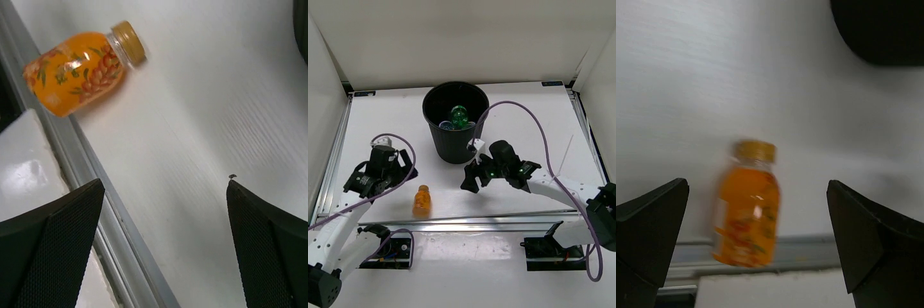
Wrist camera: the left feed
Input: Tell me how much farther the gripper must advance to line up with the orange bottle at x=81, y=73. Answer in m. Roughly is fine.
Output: 0.13
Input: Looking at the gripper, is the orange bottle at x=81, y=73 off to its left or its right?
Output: left
